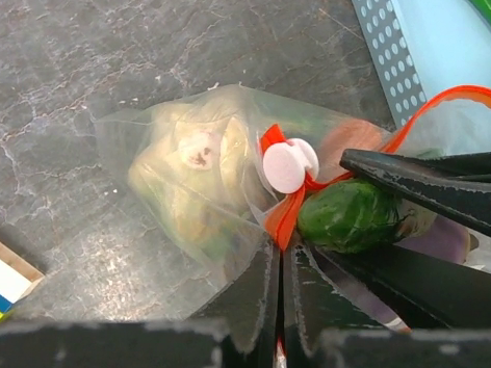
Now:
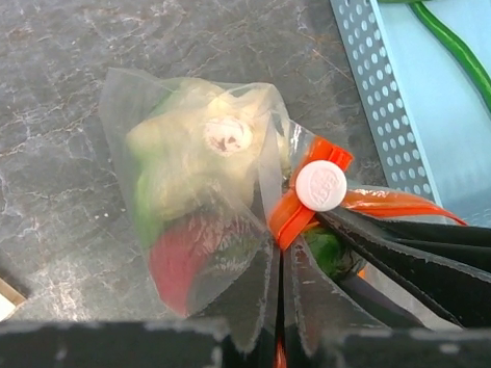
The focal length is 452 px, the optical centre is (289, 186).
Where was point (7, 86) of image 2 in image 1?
[10, 67]
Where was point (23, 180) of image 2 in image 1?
[32, 160]
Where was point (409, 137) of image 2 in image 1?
[421, 97]
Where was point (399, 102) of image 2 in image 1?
[409, 59]
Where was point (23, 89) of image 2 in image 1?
[26, 69]
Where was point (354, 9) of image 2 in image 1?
out of view
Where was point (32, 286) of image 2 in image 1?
[49, 262]
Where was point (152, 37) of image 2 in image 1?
[150, 8]
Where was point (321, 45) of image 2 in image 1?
[328, 3]
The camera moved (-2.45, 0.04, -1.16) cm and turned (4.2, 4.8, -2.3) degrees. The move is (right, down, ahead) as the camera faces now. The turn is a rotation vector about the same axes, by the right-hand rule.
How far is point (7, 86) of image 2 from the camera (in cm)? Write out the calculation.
In image 1: (10, 67)
Lens distortion: small
Corrected for the turn = (10, 67) rotated by (-4.2, -4.8, 2.3) degrees = (-35, 84)
Parallax in x = -35 - 7 = -42 px
Pixels from centre = -35 - 289 = -324 px
Depth = (focal length · move right - pixels from centre · move ahead) / parallax = (452 · (-2.45) - (-324) · (-1.16)) / (-42) = (-1107.4 - 375.84) / (-42) = -1483.24 / (-42) = 35.3 cm
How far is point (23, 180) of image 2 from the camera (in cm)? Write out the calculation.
In image 1: (32, 160)
Lens distortion: small
Corrected for the turn = (32, 160) rotated by (-4.2, -4.8, 2.3) degrees = (-19, 181)
Parallax in x = -19 - 23 = -42 px
Pixels from centre = -19 - 289 = -308 px
Depth = (focal length · move right - pixels from centre · move ahead) / parallax = (452 · (-2.45) - (-308) · (-1.16)) / (-42) = (-1107.4 - 357.28) / (-42) = -1464.68 / (-42) = 34.9 cm
